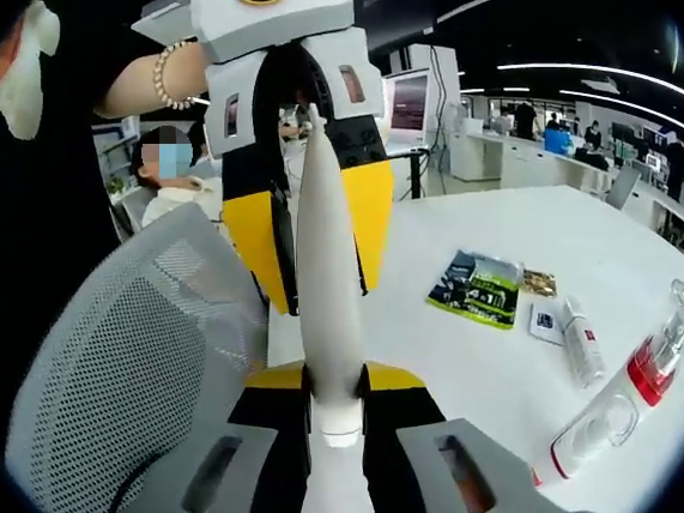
How far apart, point to point, are pixel (259, 301) and pixel (318, 352) in inches? Answer in JSON. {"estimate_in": 10.8}
Need depth of pixel (259, 301) from the camera. Answer in inches. Answer in JSON. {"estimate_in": 13.4}
what is distance of pixel (219, 119) to the camera
Answer in inches. Answer in JSON. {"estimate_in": 3.7}
